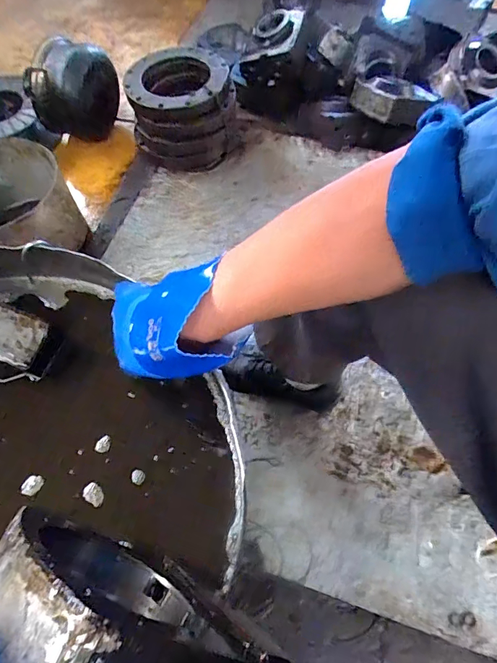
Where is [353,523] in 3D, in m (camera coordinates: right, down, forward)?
(0.180, 0.329, 0.739)

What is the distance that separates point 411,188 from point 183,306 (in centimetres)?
18.9

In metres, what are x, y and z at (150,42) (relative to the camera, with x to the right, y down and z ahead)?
(-0.333, -0.981, 1.470)

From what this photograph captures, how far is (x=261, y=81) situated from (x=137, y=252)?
641mm

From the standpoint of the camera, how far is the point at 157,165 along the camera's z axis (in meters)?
1.13

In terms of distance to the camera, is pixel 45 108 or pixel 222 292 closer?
pixel 222 292

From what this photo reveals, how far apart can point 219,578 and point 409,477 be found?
19.12 inches

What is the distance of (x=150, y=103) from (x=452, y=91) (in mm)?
860

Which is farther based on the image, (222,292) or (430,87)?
(430,87)

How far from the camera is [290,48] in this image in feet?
3.84

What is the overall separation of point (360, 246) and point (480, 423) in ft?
0.71

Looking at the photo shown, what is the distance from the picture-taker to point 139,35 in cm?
147.9

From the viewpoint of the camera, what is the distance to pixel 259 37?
125.4cm

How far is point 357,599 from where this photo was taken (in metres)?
0.69

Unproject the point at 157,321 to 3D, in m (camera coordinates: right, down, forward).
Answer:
(-0.079, -0.009, 0.372)

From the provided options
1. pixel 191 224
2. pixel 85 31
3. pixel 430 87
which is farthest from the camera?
pixel 85 31

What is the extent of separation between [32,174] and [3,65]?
71.0cm

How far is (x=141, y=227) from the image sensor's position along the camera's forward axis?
1045mm

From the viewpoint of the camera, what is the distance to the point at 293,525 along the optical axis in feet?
2.39

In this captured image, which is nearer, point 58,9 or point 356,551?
point 356,551

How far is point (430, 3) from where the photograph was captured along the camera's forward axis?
1445mm

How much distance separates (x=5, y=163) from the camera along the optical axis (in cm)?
100.3

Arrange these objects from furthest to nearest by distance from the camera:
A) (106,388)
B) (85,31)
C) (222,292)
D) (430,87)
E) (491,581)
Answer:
1. (85,31)
2. (430,87)
3. (491,581)
4. (106,388)
5. (222,292)
